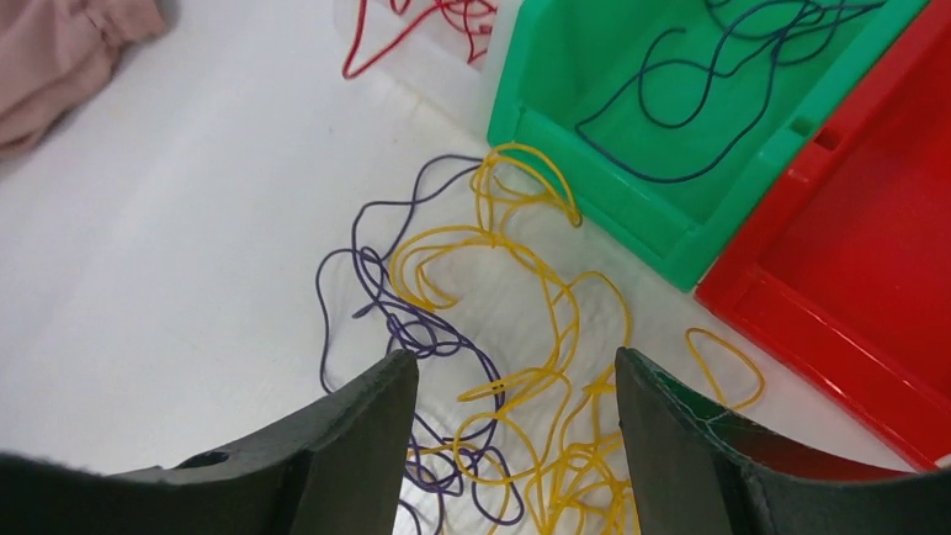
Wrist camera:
**Which way to the green plastic bin at pixel [580, 42] from the tool tip, left or right?**
right

**What side-to-side motion aligns the claw with the pink cloth at pixel [62, 36]?**
left: 0.290 meters

**How deep is the green plastic bin at pixel [580, 42] relative to the fingertips, in the gripper's pointing direction?**
0.161 meters

**The pink cloth at pixel [62, 36]: how far in front of the fingers, along the direction the hand points?**
0.261 meters

